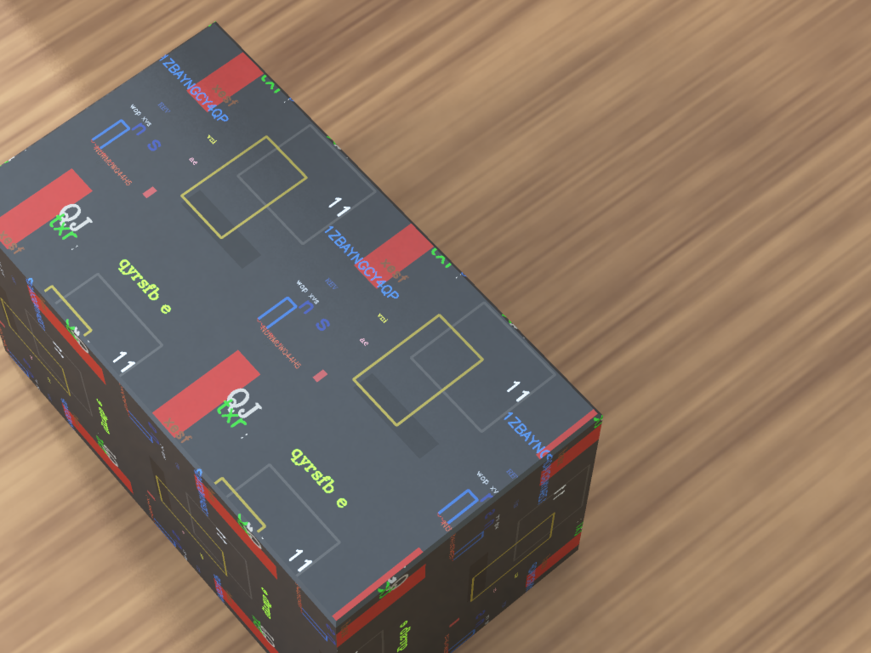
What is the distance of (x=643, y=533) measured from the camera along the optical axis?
51.4 centimetres

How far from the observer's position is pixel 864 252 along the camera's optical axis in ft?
1.799

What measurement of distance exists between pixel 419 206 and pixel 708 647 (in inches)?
5.06

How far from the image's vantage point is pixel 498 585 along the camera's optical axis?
0.486m

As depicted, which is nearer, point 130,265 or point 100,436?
point 130,265

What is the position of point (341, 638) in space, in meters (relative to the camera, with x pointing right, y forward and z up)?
(-0.018, 0.435, -0.059)

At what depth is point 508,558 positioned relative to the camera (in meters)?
0.476

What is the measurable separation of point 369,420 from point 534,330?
9.9 centimetres

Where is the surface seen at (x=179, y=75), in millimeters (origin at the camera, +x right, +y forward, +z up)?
(-54, 484, 53)

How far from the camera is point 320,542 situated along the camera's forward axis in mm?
435

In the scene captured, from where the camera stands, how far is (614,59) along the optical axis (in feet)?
1.880

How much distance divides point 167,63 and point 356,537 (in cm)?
11.6

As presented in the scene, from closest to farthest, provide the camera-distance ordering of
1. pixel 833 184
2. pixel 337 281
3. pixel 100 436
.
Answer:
pixel 337 281, pixel 100 436, pixel 833 184

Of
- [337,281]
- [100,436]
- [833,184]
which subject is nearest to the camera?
[337,281]

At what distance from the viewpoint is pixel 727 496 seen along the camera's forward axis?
0.518 m

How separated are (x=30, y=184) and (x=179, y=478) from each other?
0.225 ft

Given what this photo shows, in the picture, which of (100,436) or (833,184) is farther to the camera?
(833,184)

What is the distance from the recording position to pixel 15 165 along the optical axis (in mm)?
473

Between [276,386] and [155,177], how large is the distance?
55mm

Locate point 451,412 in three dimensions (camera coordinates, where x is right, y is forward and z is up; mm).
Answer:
(3, 448, -17)

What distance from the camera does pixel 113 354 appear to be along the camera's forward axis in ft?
1.485

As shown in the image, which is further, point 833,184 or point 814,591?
point 833,184

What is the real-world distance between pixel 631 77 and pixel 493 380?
14.4 centimetres
